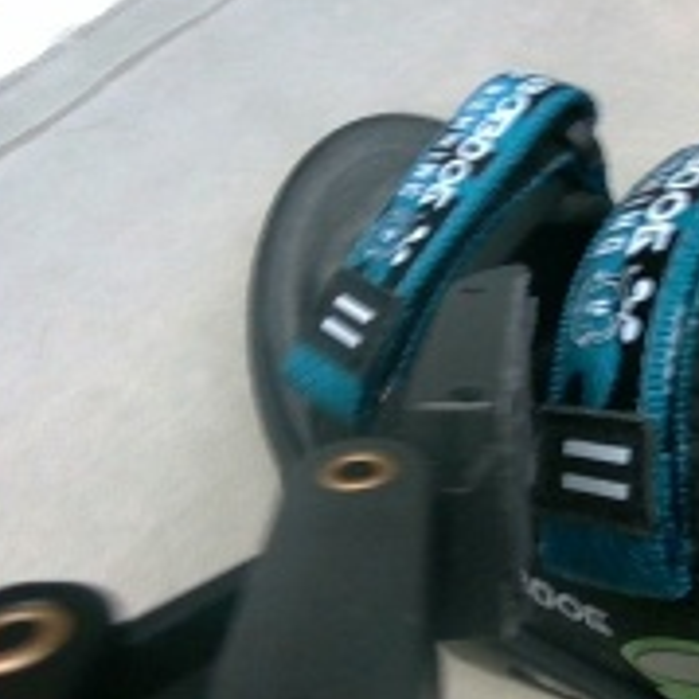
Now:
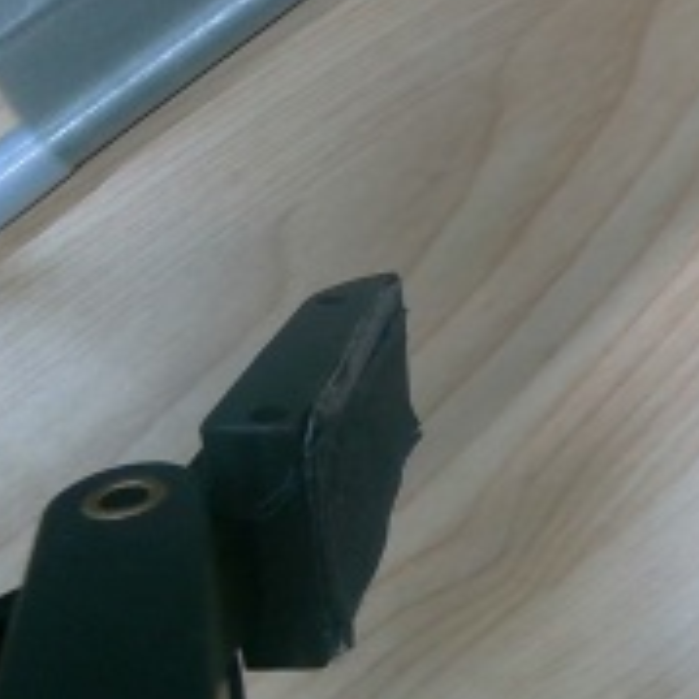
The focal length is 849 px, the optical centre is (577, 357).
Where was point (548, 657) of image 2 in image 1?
out of view
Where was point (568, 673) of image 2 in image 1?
out of view
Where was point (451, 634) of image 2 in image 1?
out of view
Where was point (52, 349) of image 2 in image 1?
out of view
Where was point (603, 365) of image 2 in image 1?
out of view
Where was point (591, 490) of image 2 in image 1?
out of view
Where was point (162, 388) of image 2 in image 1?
out of view
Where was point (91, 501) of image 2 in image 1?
on the gripper
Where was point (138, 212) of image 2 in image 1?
out of view
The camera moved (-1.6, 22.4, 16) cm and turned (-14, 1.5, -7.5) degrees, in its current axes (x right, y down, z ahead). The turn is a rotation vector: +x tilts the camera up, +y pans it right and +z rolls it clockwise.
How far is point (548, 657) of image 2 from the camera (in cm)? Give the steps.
In image 1: out of view, so can't triangulate
Estimated depth: about 15.1 cm
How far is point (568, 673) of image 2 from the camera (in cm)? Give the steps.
In image 1: out of view, so can't triangulate
Estimated depth: about 15.1 cm
